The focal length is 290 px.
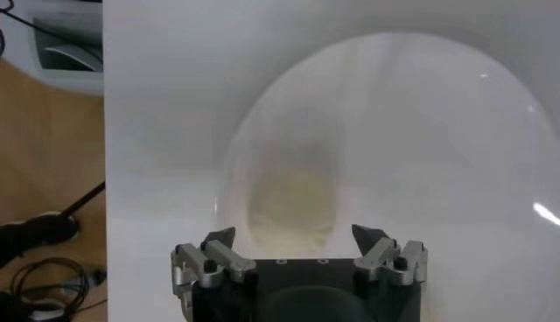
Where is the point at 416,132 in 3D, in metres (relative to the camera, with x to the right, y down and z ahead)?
(0.122, -0.031, 0.260)

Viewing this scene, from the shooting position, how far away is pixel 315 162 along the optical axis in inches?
10.32

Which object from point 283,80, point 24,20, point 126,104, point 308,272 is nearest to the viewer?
point 308,272

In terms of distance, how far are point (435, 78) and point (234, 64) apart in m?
0.18

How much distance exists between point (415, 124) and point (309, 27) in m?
0.13

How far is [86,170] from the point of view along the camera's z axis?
959 millimetres

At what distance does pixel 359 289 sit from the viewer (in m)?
0.14

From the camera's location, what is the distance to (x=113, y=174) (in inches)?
10.43

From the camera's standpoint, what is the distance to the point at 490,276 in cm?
27.7

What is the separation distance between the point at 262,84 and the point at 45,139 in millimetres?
1026

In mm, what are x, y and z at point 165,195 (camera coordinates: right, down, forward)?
(-109, 27, 269)

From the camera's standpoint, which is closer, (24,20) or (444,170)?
(444,170)

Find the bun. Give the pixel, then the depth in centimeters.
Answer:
(293, 211), 26.7 centimeters

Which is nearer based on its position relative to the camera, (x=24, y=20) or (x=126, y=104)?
(x=126, y=104)

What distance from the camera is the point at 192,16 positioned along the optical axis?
25.1 cm

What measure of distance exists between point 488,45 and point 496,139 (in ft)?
0.28

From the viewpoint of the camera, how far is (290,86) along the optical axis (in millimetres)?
238

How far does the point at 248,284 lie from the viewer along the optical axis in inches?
5.77
